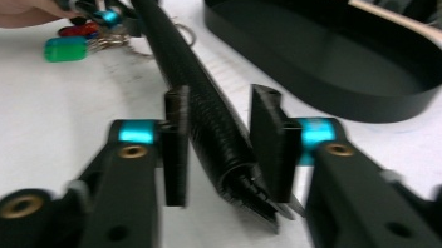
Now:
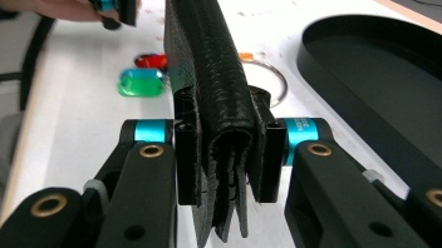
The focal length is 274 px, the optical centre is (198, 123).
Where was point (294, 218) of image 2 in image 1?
on the gripper
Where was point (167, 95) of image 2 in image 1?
[91, 56]
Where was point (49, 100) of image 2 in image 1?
out of view
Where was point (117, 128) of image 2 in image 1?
[47, 86]
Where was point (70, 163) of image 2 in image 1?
[6, 117]
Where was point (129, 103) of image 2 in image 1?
[57, 67]
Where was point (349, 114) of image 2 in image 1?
[242, 49]
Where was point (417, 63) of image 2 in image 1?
[298, 11]
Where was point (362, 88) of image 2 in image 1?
[255, 33]
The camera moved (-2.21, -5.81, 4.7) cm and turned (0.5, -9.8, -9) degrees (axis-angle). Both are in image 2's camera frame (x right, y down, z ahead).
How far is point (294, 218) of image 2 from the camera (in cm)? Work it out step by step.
Same point in image 1: it moves with the camera, so can't triangulate
Estimated depth ≈ 7.8 cm
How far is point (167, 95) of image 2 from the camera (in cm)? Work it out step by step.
Same point in image 1: (91, 56)
Lens distortion: small
Without the rotation = (91, 56) rotated by (-0.5, 9.8, 9) degrees = (153, 50)
Disparity in y = 50 - 95 = -45 px
Pixels from centre = 50 - 123 = -73 px
Depth = (focal length · move down - pixels from centre · move ahead) / disparity = (274 · (-5.81) - (-73) · 4.7) / (-45) = (-1591.94 - (-343.1)) / (-45) = -1248.84 / (-45) = 27.8 cm
